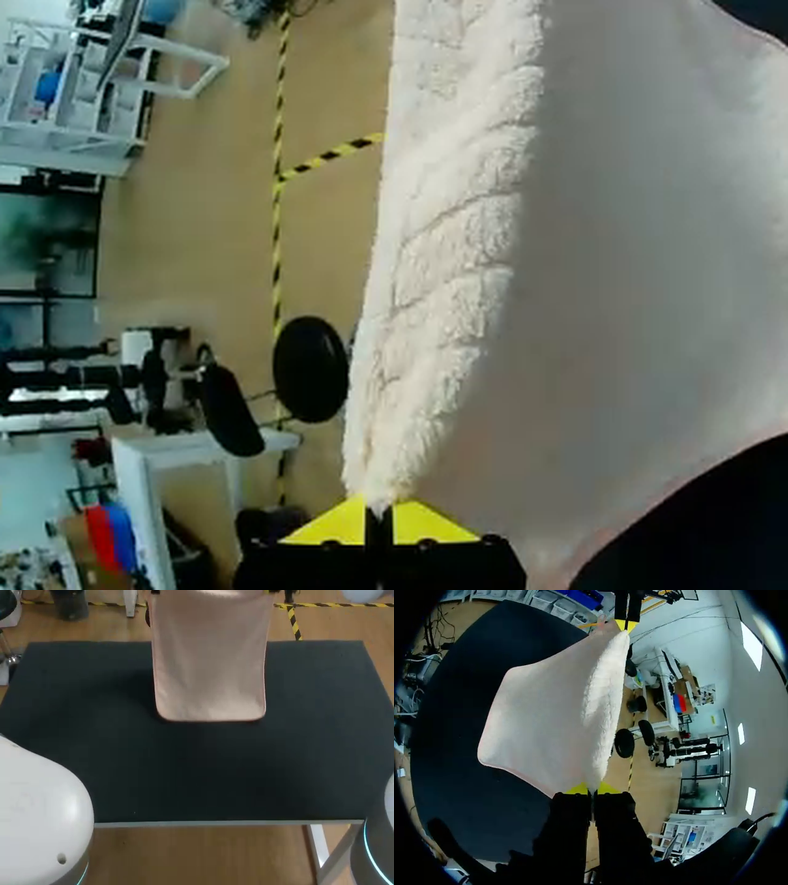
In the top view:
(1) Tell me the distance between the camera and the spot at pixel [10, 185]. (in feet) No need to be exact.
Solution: approx. 10 ft
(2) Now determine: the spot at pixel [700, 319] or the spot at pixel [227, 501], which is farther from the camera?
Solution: the spot at pixel [227, 501]
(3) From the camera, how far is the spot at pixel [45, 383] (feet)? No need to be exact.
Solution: approx. 6 ft
